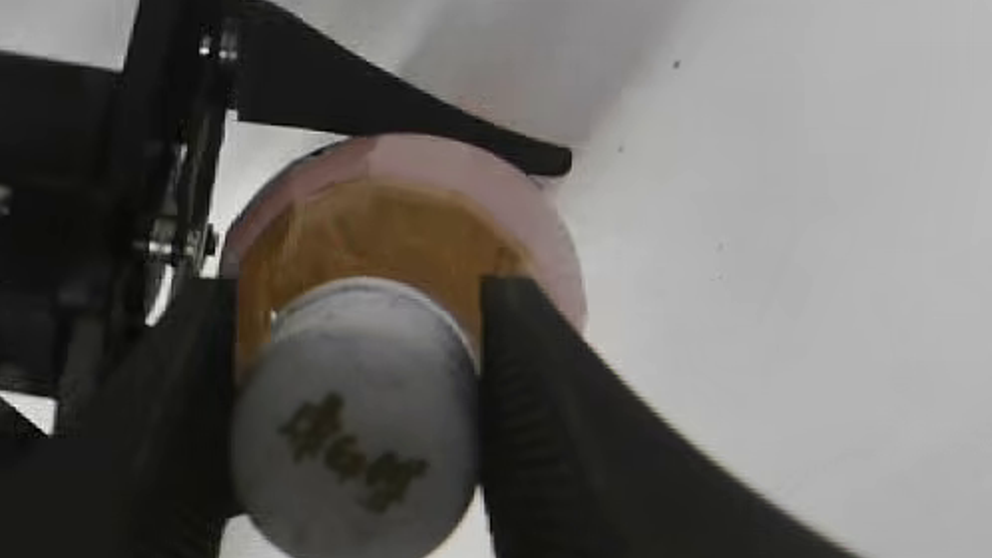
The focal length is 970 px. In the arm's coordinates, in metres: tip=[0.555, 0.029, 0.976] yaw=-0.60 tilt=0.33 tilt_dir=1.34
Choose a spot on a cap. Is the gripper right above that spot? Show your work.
Cap: pixel (355, 423)
Where the gripper would land: (361, 352)
Gap right in the image ≈ 0.001 m
Gap up in the image ≈ -0.002 m
Image right, in the arm's axes = (cos(yaw), sin(yaw)) = (cos(-0.60), sin(-0.60)) = (0.825, -0.565)
Image up, in the arm's axes = (-sin(yaw), cos(yaw)) = (0.565, 0.825)
Move = gap right · image right + gap up · image up = 0.001 · (0.825, -0.565) + (-0.002) · (0.565, 0.825) = (0.000, -0.002) m
Target = tip + move = (0.555, 0.029) + (0.000, -0.002) = (0.555, 0.027) m
Distance to move = √(0.000² + (-0.002)²) = 0.002 m
Lined up (within 0.02 m)? 0.002 < 0.02, so yes
